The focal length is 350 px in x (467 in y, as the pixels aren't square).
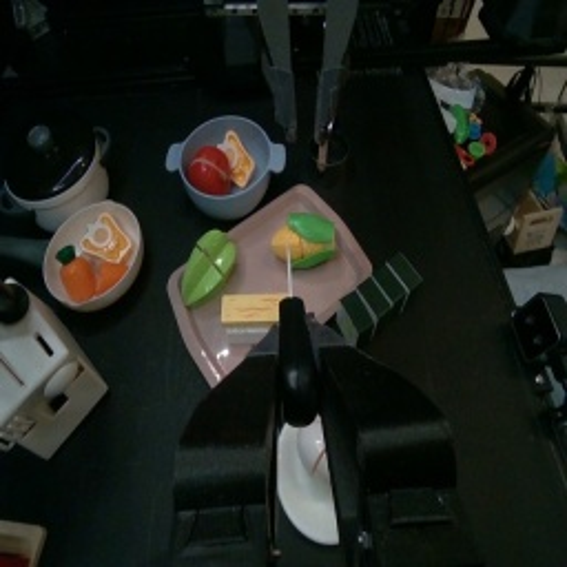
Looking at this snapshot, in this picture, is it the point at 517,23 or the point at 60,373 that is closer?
the point at 60,373

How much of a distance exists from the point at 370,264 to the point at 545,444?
0.220 metres

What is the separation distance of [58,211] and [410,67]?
0.579 m

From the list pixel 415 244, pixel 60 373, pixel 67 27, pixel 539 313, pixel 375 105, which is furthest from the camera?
pixel 67 27

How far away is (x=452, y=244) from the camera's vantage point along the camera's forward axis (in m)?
0.441

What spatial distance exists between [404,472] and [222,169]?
0.432 metres

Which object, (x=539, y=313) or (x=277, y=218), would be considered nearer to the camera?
(x=539, y=313)

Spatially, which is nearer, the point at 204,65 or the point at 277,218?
the point at 277,218

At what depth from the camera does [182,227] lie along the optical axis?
470 millimetres

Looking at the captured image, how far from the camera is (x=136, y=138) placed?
1.796 ft

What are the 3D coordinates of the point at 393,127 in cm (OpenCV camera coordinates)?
(16.9, -18.6, 53.7)

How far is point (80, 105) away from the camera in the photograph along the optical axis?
586 mm

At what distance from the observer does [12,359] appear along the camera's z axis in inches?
10.48

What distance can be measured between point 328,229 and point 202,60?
1.245 feet

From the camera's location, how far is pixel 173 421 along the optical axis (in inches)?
14.16

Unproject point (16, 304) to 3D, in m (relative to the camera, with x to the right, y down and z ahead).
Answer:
(-0.204, 0.010, 0.262)

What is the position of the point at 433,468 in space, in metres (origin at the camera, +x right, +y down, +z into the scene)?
(0.031, 0.028, 0.072)

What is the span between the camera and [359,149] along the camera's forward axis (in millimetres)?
518

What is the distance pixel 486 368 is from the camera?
372 millimetres

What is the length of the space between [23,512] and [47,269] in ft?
0.679

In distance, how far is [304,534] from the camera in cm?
30.6

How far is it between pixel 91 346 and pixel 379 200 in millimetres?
388

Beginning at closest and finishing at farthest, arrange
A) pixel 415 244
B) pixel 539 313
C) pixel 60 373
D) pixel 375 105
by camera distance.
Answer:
pixel 60 373 → pixel 539 313 → pixel 415 244 → pixel 375 105
